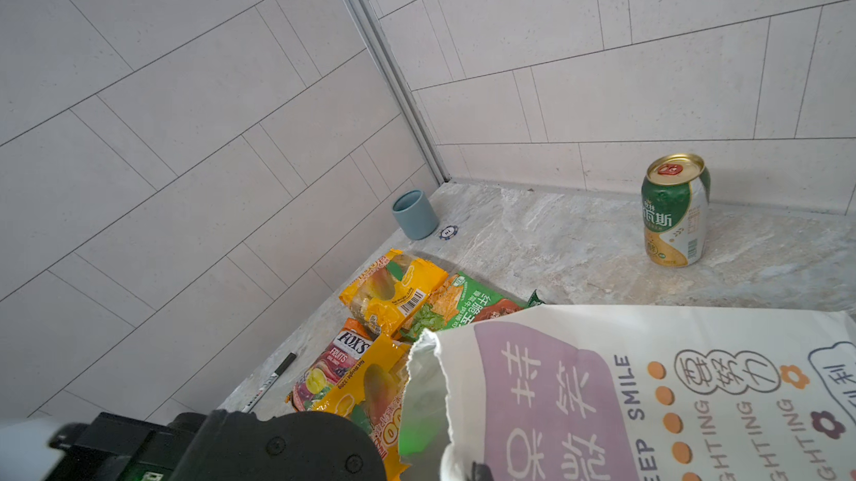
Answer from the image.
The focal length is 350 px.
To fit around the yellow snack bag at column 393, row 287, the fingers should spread thirteen centimetres.
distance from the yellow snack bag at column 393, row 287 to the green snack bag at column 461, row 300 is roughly thirteen centimetres
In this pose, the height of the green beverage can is twelve centimetres.
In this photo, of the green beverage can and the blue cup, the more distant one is the blue cup.
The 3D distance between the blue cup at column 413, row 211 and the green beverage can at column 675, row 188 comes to forty-seven centimetres.
